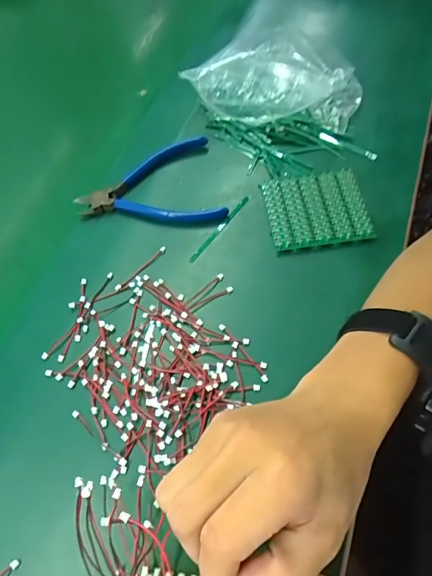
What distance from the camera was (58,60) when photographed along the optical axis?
1222 mm

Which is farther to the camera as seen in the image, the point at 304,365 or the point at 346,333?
the point at 304,365

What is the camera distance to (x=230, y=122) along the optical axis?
0.465 metres

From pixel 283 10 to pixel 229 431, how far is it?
0.722 meters

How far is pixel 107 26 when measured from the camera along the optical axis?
1.140 meters

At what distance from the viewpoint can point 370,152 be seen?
1.411ft

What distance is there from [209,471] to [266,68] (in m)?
0.441

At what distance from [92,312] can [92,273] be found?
38mm

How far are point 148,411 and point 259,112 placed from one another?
1.057 feet

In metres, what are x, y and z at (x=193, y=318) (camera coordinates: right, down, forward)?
(-0.019, 0.025, 0.357)

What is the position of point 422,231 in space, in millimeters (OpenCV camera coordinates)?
(382, -105, 803)

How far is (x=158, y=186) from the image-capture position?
43.0 cm

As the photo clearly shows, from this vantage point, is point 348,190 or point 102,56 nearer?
point 348,190

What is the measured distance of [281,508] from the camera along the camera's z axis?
0.181m

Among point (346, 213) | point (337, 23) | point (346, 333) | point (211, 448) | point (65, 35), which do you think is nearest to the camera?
point (211, 448)

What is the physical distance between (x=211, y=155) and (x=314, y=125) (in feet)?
0.369

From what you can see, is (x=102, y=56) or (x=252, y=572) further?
(x=102, y=56)

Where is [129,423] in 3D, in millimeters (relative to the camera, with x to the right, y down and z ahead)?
(-63, 99, 318)

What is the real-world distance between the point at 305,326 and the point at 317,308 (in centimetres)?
2.1

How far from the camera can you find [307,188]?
415 millimetres

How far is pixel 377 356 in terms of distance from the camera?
0.260 metres

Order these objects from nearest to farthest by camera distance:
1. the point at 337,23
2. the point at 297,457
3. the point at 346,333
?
the point at 297,457 < the point at 346,333 < the point at 337,23

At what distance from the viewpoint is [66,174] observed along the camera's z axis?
1.511 metres
